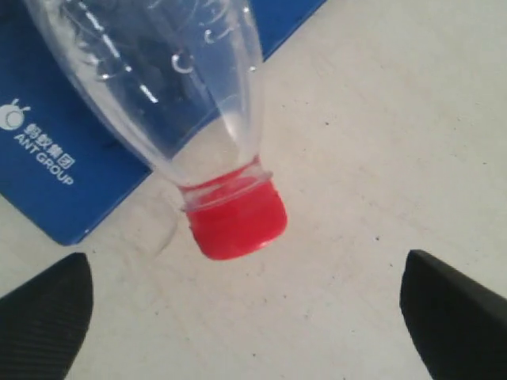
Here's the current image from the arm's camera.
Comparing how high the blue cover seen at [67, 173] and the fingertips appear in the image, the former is higher.
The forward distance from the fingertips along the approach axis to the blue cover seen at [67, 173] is 3.7 centimeters.
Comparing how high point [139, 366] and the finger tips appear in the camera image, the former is lower.
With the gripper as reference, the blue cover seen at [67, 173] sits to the left.
